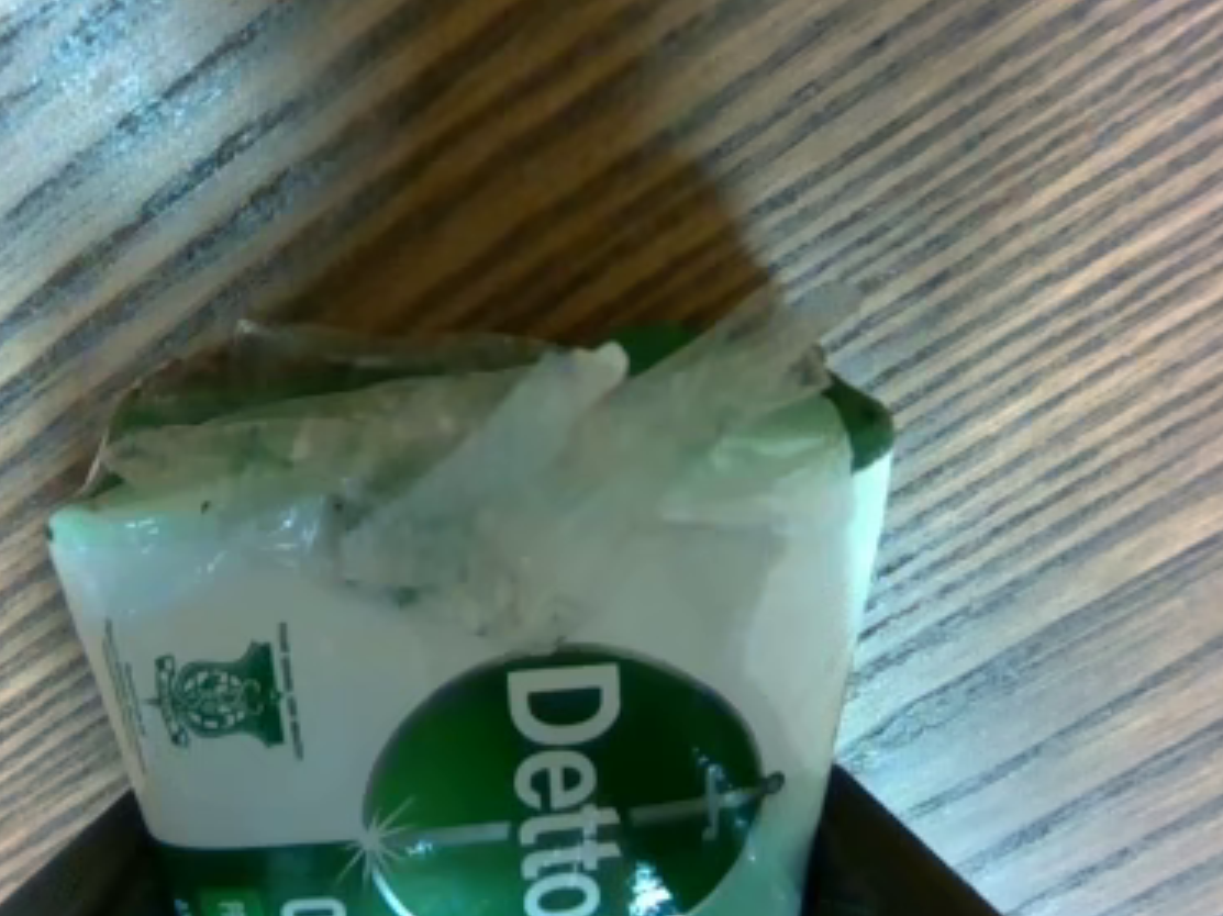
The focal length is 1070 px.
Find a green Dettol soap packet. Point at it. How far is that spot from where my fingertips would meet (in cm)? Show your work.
Where the fingertips would meet: pixel (492, 826), depth ≈ 9.5 cm
Green Dettol soap packet: pixel (463, 571), depth ≈ 6.4 cm
Forward = object depth − fingertip depth = 6.4 − 9.5 = -3.1 cm
Right of the fingertips ≈ -0.2 cm
Down from the fingertips ≈ -2.7 cm
Distance = √(forward² + right² + down²) = √((-3.1)² + (-0.2)² + (-2.7)²) = 4.1 cm
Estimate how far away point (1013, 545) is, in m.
0.10
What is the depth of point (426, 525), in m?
0.06
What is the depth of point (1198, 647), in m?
0.11
